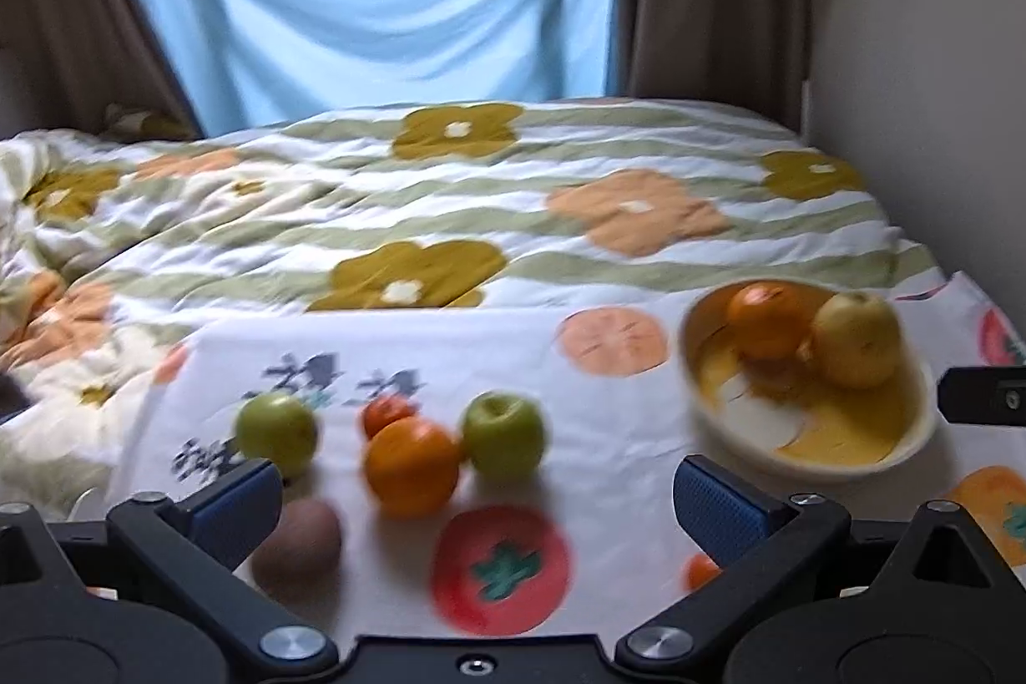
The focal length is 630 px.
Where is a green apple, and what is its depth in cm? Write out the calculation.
Location: (503, 431)
Edges: (504, 392), (504, 480)
Size in the image = 480 − 392 = 88 px
Actual size ≈ 5.1 cm
Distance = focal length × actual size / size in the image = 630 × 5.1 / 88 = 36.5 cm
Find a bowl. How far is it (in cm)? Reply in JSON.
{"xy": [916, 386], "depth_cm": 36.1}
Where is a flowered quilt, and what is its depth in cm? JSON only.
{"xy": [68, 258], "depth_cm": 96.0}
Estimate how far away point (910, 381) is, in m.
0.37
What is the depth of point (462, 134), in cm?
125.4
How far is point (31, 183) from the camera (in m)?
0.99
